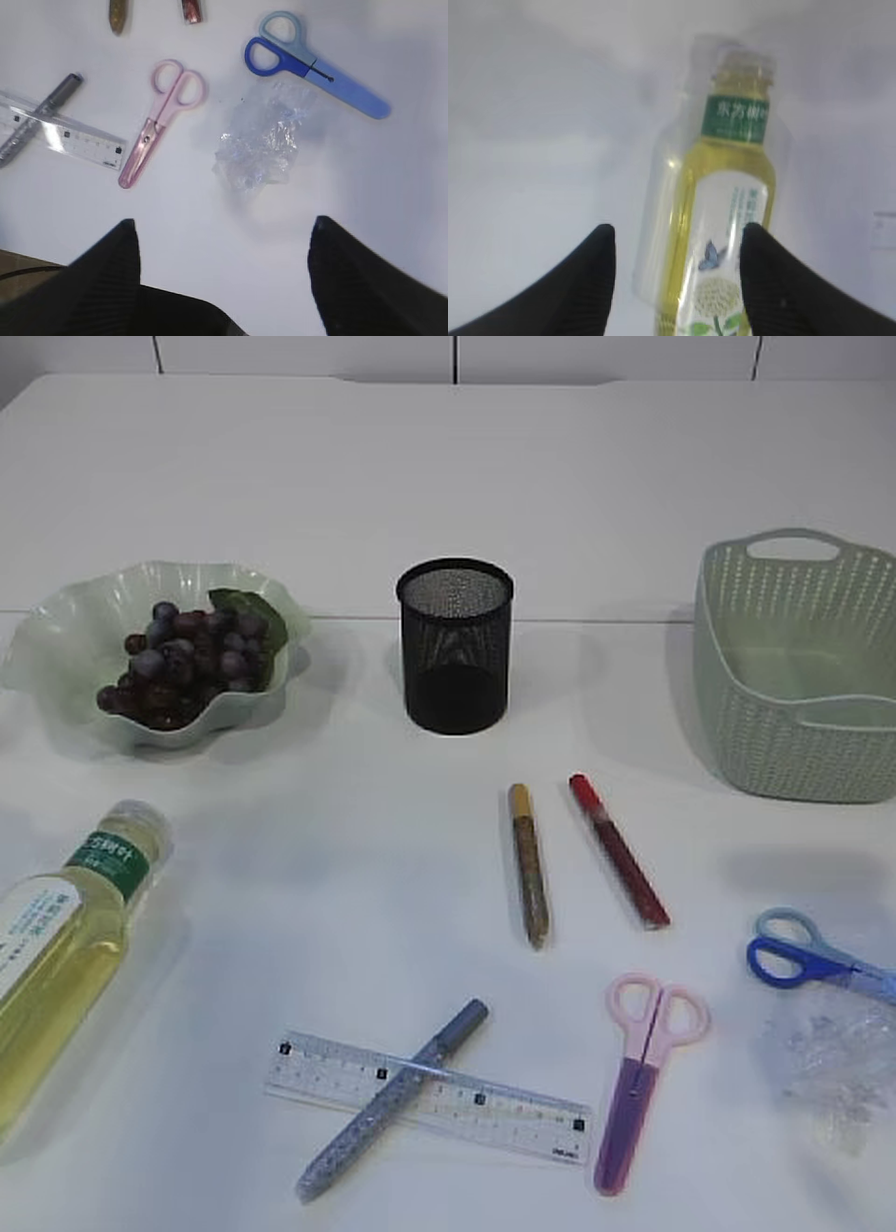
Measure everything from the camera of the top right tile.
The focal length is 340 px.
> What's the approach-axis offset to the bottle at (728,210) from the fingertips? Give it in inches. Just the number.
2.9
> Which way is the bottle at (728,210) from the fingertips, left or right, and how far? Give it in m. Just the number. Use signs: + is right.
+0.030
